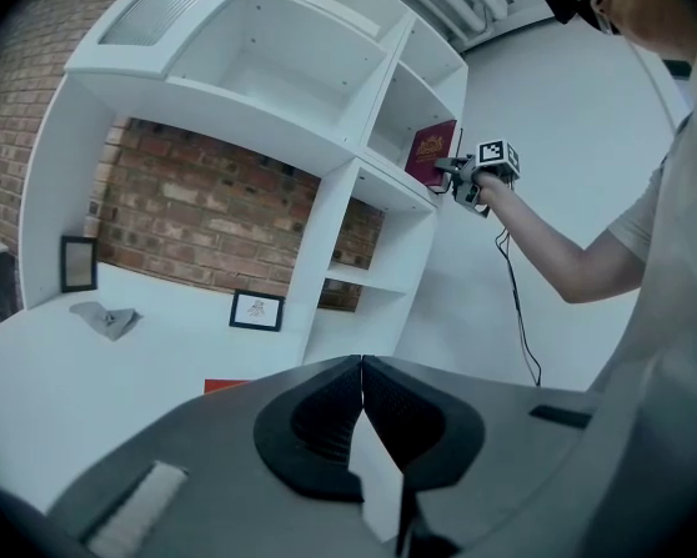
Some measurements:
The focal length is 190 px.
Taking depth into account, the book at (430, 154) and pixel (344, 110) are 29.7 centimetres apart.
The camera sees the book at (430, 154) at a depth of 44.3 centimetres.
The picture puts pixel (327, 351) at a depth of 55.1 centimetres.
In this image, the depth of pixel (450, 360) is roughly 70.8 centimetres.
